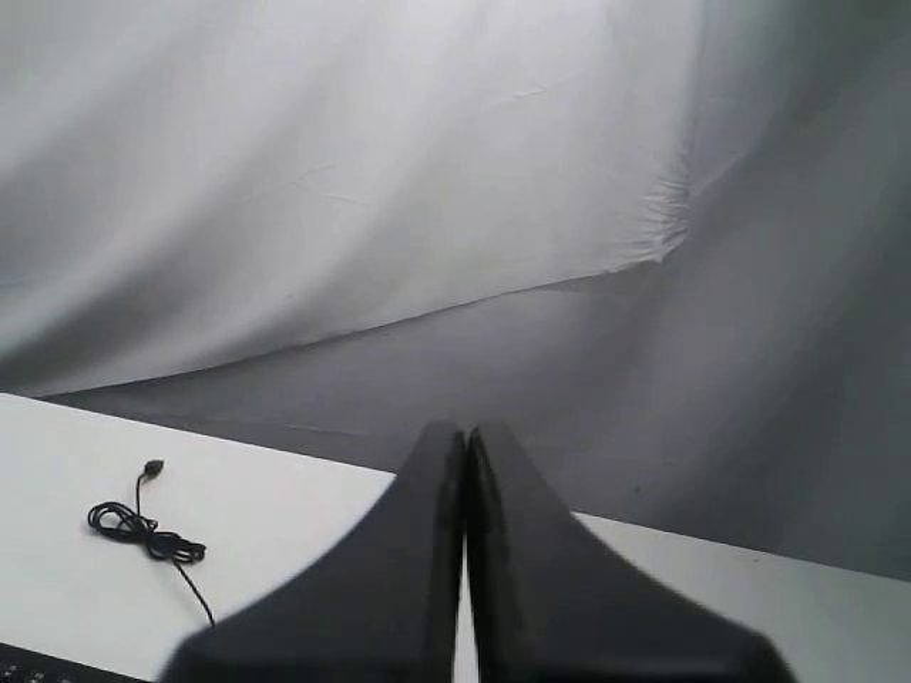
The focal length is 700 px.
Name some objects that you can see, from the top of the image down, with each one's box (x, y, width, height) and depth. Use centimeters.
white fabric curtain: [0, 0, 705, 394]; 89.8 cm
black coiled cable: [87, 460, 128, 166]; 62.0 cm

